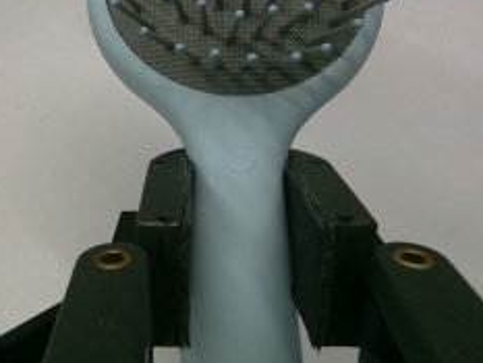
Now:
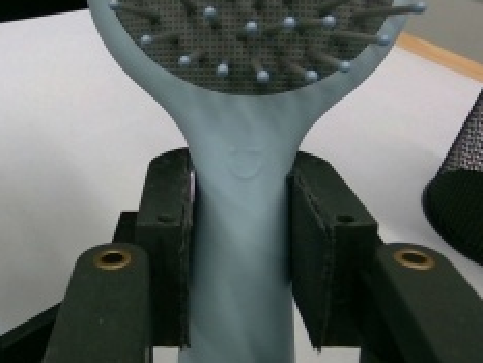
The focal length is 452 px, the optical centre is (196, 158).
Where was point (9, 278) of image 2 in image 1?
out of view
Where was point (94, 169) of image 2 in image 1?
out of view
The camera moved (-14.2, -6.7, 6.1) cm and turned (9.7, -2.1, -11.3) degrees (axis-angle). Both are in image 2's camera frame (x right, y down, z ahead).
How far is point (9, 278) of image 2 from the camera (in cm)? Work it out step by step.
In image 1: out of view, so can't triangulate
Depth ≈ 20.6 cm
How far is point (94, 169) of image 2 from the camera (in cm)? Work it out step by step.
In image 1: out of view, so can't triangulate
Depth ≈ 27.3 cm
